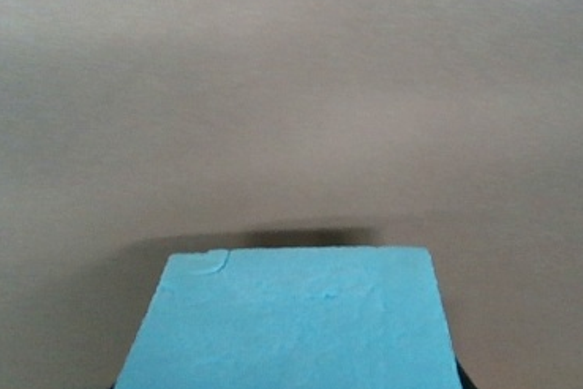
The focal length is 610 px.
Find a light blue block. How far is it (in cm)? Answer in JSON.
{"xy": [286, 383], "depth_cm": 11.3}
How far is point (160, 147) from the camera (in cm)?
16.0
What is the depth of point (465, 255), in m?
0.172
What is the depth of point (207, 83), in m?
0.157
